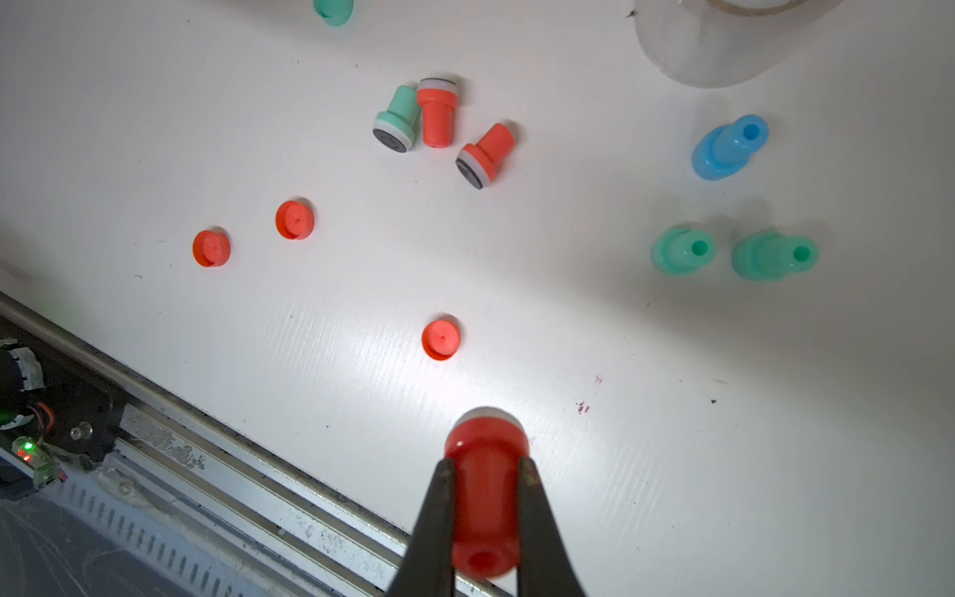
Question: Swiping on a touchscreen showing this image from the red stamp at (x=483, y=496) straight over to the metal rail at (x=233, y=444), would the swipe go right or left?
Answer: left

Question: Would the metal rail at (x=233, y=444) be on the left or right hand side of a person facing the camera head-on?
Answer: right

Question: Suppose a leash fixed at the camera lets a toy go as far as the metal rail at (x=233, y=444) at most. Could the toy get to the red stamp at (x=483, y=496)?
Answer: yes

Question: A gripper starting at the camera moves straight at a fixed speed. Which of the red stamp at (x=483, y=496) or the metal rail at (x=233, y=444) takes less time to reach?
Answer: the red stamp

